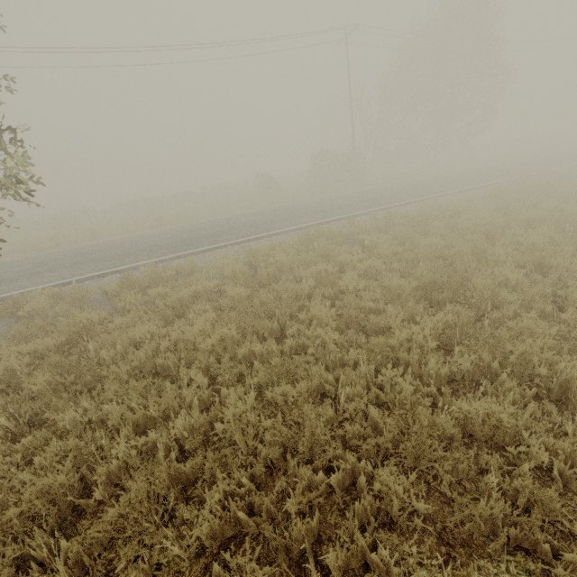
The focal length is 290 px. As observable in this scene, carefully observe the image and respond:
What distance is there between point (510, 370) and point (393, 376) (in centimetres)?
167

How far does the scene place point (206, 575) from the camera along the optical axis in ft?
7.74

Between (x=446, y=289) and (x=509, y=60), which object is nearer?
(x=446, y=289)

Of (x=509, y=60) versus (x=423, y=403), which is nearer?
(x=423, y=403)

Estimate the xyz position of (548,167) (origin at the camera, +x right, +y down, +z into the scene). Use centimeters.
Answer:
(1737, -810, 1927)

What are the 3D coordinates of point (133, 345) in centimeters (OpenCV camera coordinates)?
(-291, 108, 542)

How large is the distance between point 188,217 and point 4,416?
58.0 ft

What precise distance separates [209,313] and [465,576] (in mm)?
4767

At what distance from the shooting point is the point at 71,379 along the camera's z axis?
447 centimetres

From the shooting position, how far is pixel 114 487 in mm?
3160

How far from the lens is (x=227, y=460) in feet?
9.81

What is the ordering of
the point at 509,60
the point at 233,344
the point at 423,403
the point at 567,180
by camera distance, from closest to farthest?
the point at 423,403, the point at 233,344, the point at 567,180, the point at 509,60

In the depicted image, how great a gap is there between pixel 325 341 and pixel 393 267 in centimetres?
376

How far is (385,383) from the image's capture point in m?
3.58

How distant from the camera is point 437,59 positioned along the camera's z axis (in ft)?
93.9

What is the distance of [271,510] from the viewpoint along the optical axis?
2.65m

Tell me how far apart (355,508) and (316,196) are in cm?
2308

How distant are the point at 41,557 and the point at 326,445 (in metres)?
2.66

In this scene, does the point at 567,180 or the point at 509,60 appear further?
the point at 509,60

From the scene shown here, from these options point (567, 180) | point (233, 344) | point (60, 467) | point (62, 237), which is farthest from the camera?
point (62, 237)

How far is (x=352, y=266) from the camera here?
7676 millimetres

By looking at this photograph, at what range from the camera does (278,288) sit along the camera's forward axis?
249 inches
